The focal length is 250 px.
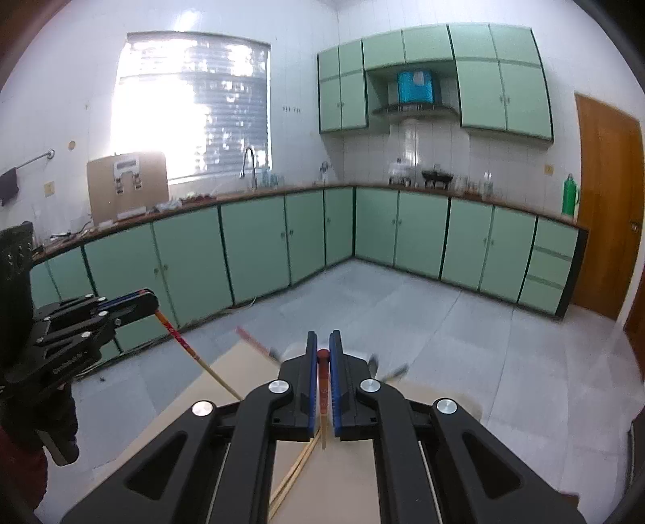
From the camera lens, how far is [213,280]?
1.464 m

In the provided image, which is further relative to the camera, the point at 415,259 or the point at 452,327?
the point at 415,259

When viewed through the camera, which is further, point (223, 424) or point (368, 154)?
point (368, 154)

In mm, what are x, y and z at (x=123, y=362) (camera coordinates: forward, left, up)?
(1067, 1206, -532)

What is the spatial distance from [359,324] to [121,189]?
1682 millimetres

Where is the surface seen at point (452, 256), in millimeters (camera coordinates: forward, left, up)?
(1824, -1056, 145)

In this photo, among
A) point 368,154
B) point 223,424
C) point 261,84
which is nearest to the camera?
point 223,424

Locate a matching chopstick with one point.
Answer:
[323,387]

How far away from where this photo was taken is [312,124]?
2.316m

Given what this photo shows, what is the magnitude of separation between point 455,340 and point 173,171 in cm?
225.4

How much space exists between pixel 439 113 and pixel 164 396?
2.721 metres

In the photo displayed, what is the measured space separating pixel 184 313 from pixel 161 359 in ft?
1.085

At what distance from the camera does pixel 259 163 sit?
202.9 centimetres

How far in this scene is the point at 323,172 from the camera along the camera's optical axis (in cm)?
251.8

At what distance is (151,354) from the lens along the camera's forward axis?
1.168 meters

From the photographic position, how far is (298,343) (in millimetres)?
1346

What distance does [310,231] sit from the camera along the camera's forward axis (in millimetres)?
1964

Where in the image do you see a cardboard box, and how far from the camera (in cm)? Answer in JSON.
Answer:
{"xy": [126, 186], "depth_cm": 103.6}

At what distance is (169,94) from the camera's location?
122.3 centimetres
